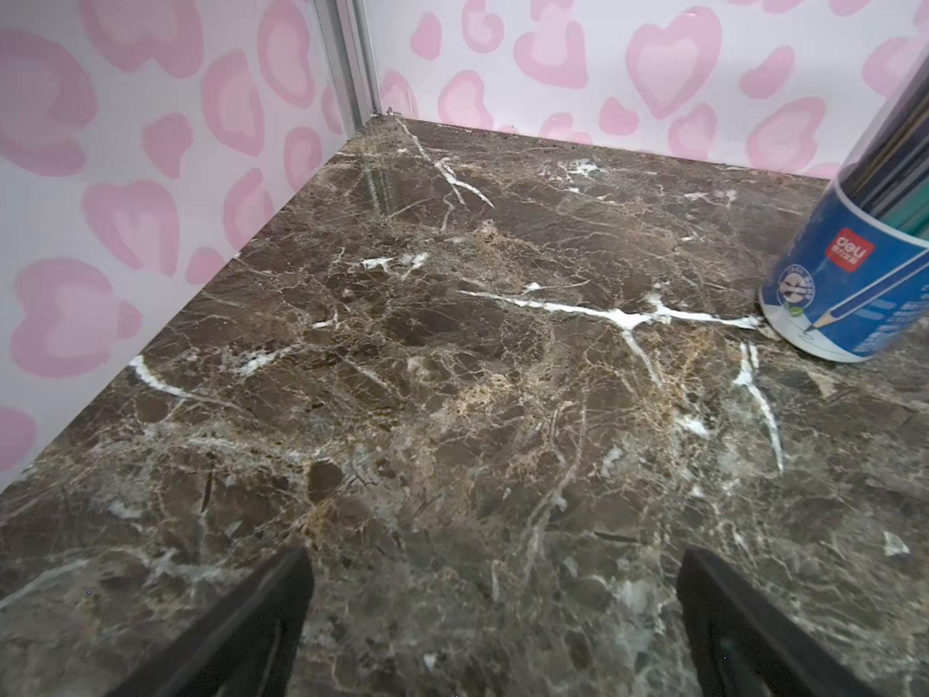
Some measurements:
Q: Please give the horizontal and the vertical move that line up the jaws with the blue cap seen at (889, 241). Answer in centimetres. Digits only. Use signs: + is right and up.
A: [16.9, 5.1]
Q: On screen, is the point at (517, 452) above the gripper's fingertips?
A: yes
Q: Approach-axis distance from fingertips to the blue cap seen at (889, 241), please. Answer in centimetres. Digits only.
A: 10.5
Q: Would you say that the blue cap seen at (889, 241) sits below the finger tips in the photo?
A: no
